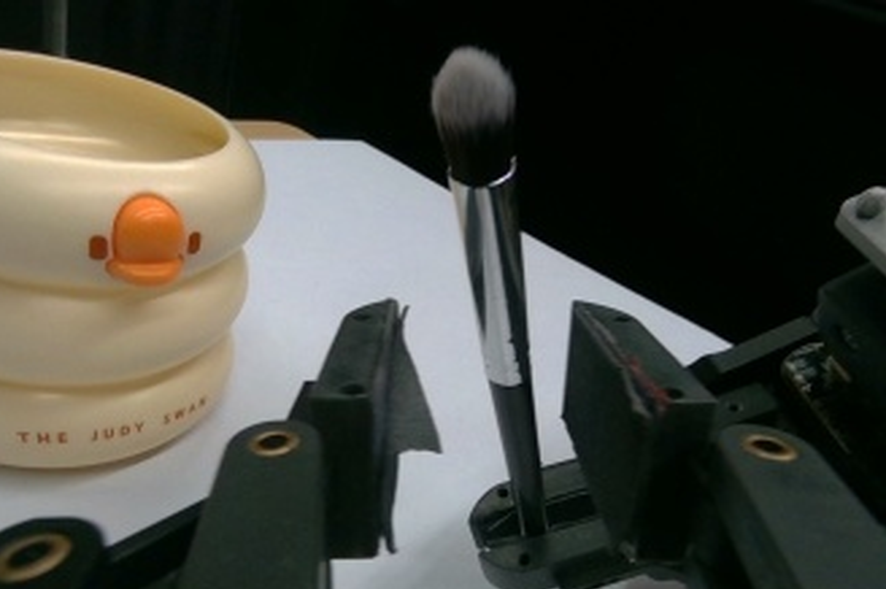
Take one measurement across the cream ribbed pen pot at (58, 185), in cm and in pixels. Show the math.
Actual size ≈ 12.6 cm
Opposite edges: (59, 58), (59, 466)
Apparent size = 466 - 58 = 408 px
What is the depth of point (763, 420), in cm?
16.3
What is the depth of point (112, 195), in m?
0.135
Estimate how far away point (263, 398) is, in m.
0.235
